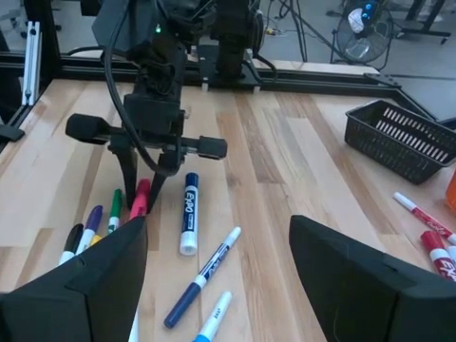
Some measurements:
(1) If a cover slid in from the right edge of the image, would the red marker located at <431, 240> be hidden after or before the blue marker located at <189, 240>?
Solution: before
(2) Between the red marker located at <431, 240> and the image centre, which has the larger pixel x-coordinate, the object or the centre?
Solution: the object
